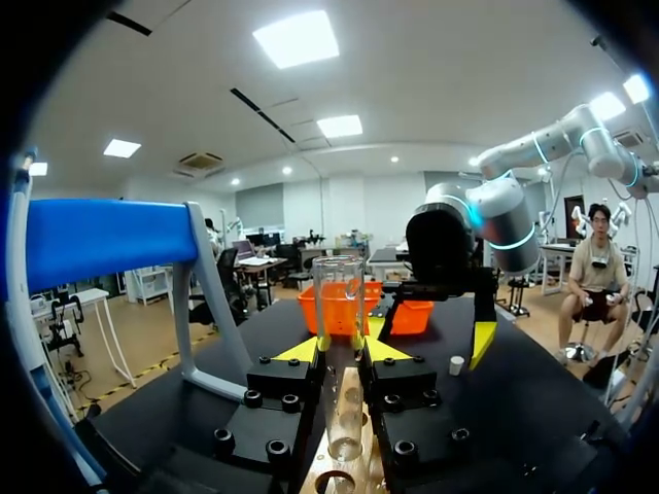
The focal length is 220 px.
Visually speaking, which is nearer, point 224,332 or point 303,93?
point 224,332

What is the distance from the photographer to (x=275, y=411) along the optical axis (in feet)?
0.201

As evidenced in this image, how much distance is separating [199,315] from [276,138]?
9.551 feet

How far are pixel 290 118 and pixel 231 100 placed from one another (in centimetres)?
92.2

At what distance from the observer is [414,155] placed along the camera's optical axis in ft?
12.612

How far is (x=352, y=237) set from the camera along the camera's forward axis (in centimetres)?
407.5

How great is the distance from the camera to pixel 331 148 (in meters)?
3.592

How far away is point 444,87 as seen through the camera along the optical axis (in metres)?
1.717

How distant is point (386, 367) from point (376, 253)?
92.73 inches

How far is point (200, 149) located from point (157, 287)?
2712 mm

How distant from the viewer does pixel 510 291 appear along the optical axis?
270.5 centimetres

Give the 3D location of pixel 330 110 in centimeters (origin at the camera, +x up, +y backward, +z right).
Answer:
(192.0, -238.1, -13.5)

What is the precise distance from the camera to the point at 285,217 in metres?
5.397

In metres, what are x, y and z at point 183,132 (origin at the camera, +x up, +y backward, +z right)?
(1.765, -2.093, -2.197)

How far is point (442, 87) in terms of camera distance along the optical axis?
1723mm

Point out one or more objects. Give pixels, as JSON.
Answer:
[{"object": "clear glass test tube", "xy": [339, 298]}]

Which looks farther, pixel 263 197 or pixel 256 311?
pixel 263 197

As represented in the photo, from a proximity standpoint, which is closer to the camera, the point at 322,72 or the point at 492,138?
the point at 322,72
